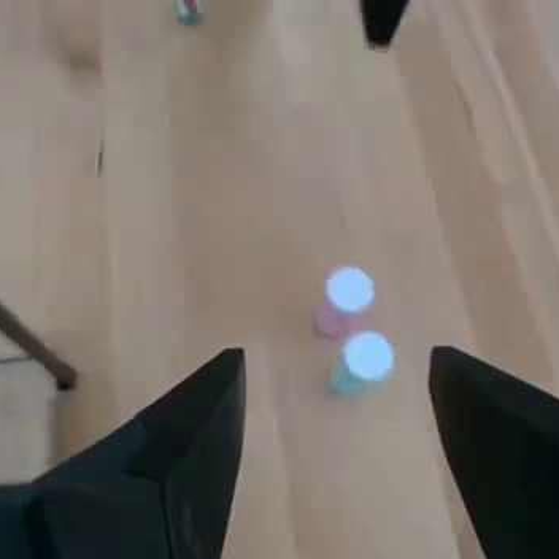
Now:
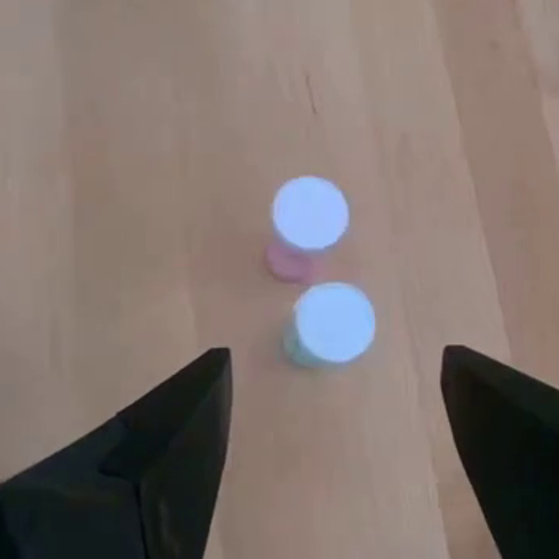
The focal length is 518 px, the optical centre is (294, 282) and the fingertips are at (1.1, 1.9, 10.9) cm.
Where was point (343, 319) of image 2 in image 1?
[372, 355]
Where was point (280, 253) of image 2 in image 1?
[326, 318]
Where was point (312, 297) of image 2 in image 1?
[349, 344]
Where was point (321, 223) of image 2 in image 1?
[357, 294]
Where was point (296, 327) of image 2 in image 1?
[338, 366]
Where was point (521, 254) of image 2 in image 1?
[492, 316]
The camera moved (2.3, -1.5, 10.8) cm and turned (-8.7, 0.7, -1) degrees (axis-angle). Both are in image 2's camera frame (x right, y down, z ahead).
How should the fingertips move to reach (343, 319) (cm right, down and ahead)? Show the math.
Match in image 1: (372, 355)
Lens distortion: small
Without the rotation = (372, 355) rotated by (8.7, -0.7, 1) degrees = (364, 277)
Shift in y = 277 − 319 = -42 px
Pixels from centre = 277 − 282 = -5 px
Depth = (focal length × move down − pixels from centre × move ahead) / shift = (518 × (-1.5) − (-5) × 10.8) / (-42) = (-777 − (-54)) / (-42) = -723 / (-42) = 17.2 cm
Right of the camera = (x − centre x) × depth / focal length = (343 − 294) × 17.2 / 518 = 1.6 cm
Down from the camera = (y − centre y) × depth / focal length = (319 − 282) × 17.2 / 518 = 1.2 cm
Offset = (right, down, depth) − fingertips = (1.6, 1.2, 17.2) − (1.1, 1.9, 10.9) = (0.5, -0.7, 6.3) cm
If I closed now, would that point be between the fingertips? no
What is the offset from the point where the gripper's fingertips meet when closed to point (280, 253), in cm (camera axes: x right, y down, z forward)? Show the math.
Match in image 1: (326, 318)
Lens distortion: small
Without the rotation = (326, 318) rotated by (8.7, -0.7, 1) degrees = (320, 240)
Shift in x = 320 − 280 = 40 px
Pixels from centre = 320 − 294 = 26 px
Depth = (focal length × move right − pixels from centre × move ahead) / shift = (518 × 2.3 − 26 × 10.8) / 40 = (1191.4 − 280.8) / 40 = 910.6 / 40 = 22.8 cm
Right of the camera = (x − centre x) × depth / focal length = (280 − 294) × 22.8 / 518 = -0.6 cm
Down from the camera = (y − centre y) × depth / focal length = (253 − 282) × 22.8 / 518 = -1.3 cm
Offset = (right, down, depth) − fingertips = (-0.6, -1.3, 22.8) − (1.1, 1.9, 10.9) = (-1.7, -3.2, 11.9) cm
If I closed now, would that point be between the fingertips? no
